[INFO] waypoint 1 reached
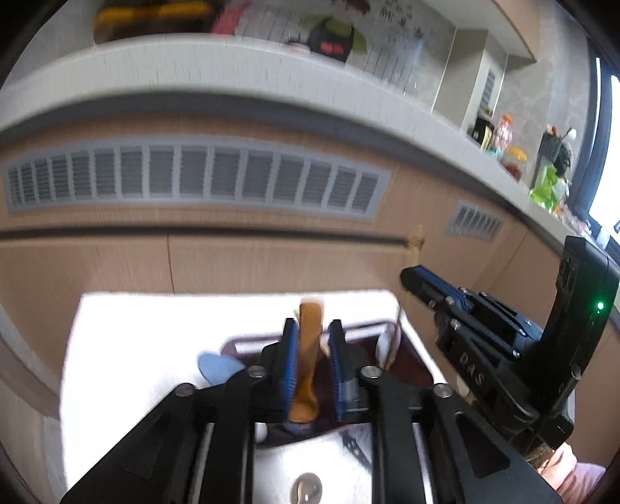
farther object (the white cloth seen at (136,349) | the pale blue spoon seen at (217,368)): the white cloth
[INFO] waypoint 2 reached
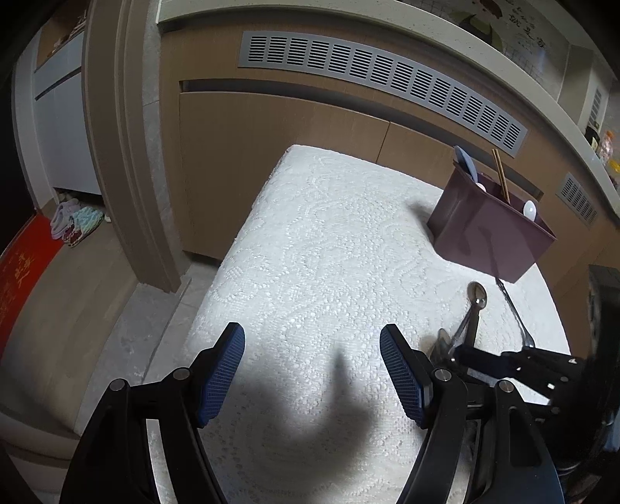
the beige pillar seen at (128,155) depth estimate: 35.1 cm
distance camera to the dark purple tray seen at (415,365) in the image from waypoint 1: 21.6 cm
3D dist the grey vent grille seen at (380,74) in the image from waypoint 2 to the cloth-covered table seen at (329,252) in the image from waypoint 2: 33.8 cm
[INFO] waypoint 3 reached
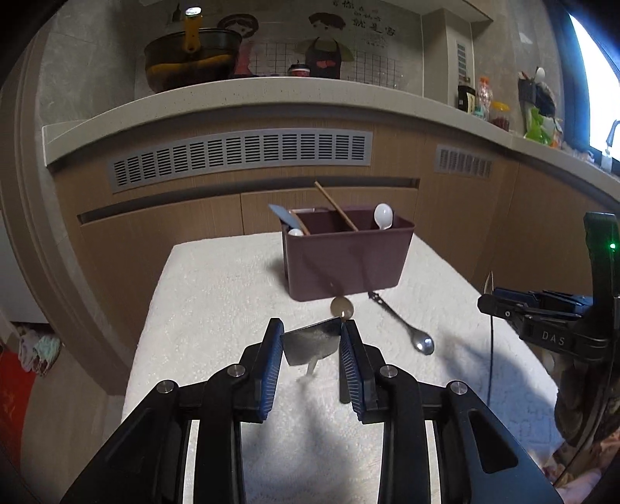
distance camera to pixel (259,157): 43.8 cm
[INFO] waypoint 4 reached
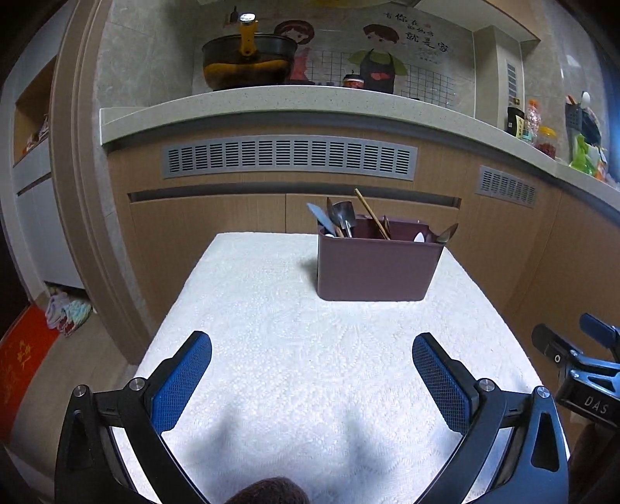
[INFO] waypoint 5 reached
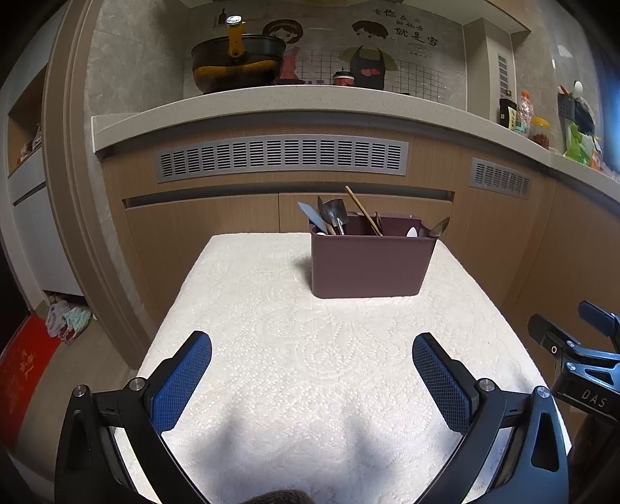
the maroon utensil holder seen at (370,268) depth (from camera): 32.8 cm
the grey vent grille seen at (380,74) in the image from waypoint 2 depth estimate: 30.4 cm
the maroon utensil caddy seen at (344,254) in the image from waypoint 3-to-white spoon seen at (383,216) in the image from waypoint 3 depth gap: 5.5 cm
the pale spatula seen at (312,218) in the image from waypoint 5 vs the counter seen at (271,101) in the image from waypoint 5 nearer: the pale spatula
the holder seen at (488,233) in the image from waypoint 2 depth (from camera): 22.5 cm
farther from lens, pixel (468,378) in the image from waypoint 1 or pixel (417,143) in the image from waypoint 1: pixel (417,143) in the image from waypoint 1
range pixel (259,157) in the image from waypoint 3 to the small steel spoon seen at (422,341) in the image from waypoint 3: 43.1 cm
